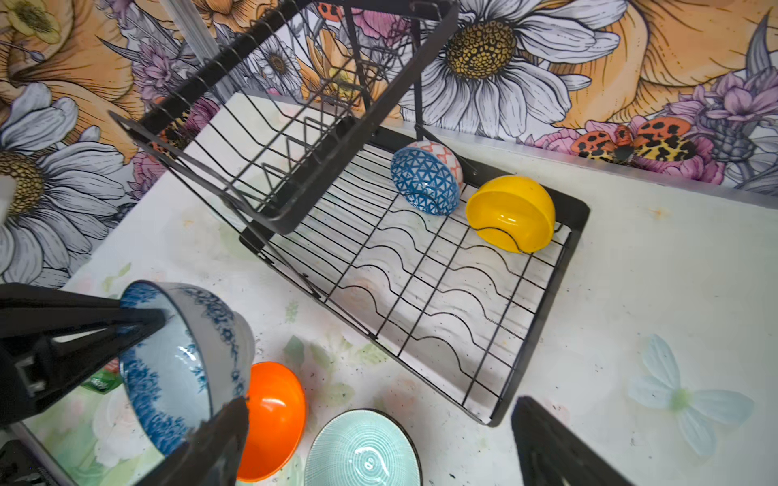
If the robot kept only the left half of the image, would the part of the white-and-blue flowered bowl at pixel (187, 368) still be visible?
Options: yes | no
yes
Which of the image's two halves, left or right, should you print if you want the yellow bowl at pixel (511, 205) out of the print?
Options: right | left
left
